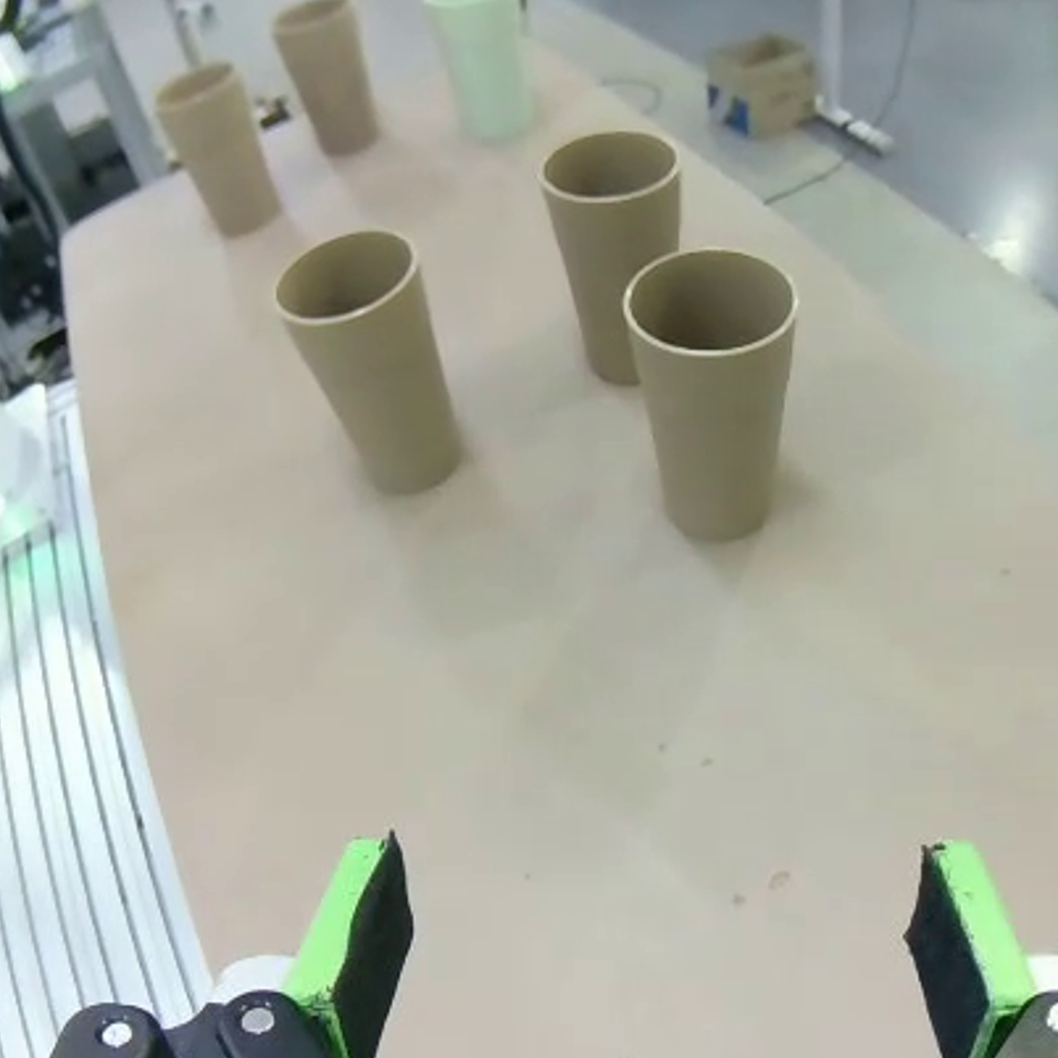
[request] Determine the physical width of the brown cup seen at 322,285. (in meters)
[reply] 0.071
